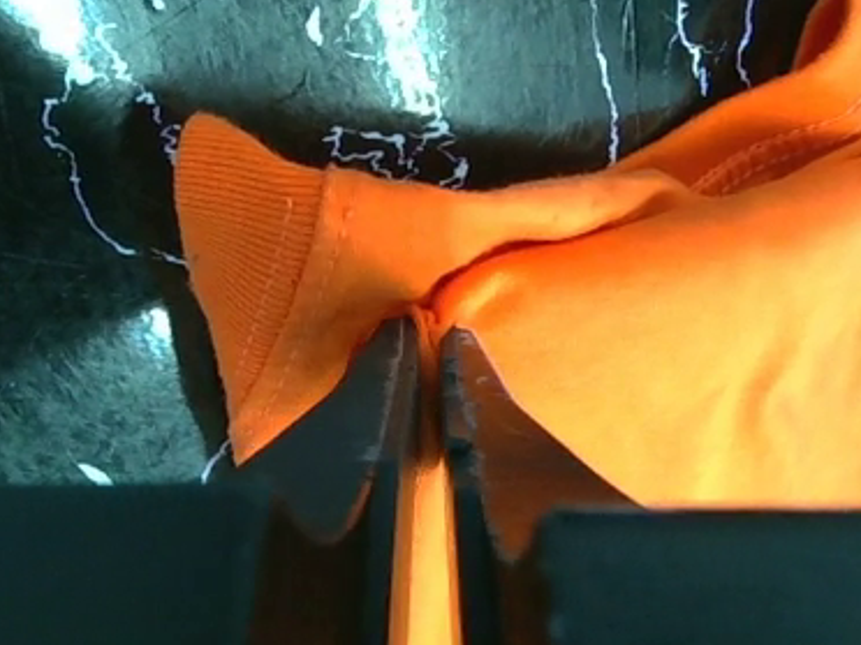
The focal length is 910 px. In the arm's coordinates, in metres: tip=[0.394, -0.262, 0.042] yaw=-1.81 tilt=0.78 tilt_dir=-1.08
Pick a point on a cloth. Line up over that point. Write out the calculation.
Cloth: at (720, 313)
Going straight down, the gripper lands at: (342, 290)
Error right in the picture ≈ 0.067 m
Error up in the picture ≈ -0.009 m
Picture right, in the arm's axes = (cos(yaw), sin(yaw)) = (cos(-1.81), sin(-1.81)) = (-0.237, -0.972)
Picture up, in the arm's axes = (-sin(yaw), cos(yaw)) = (0.972, -0.237)
Move = error right × picture right + error up × picture up = 0.067 × (-0.237, -0.972) + (-0.009) × (0.972, -0.237) = (-0.025, -0.063) m
Target = tip + move = (0.394, -0.262) + (-0.025, -0.063) = (0.369, -0.325) m
Length of the move = √((-0.025)² + (-0.063)²) = 0.068 m
Already lined up (within 0.02 m)? 0.068 ≥ 0.02, so no
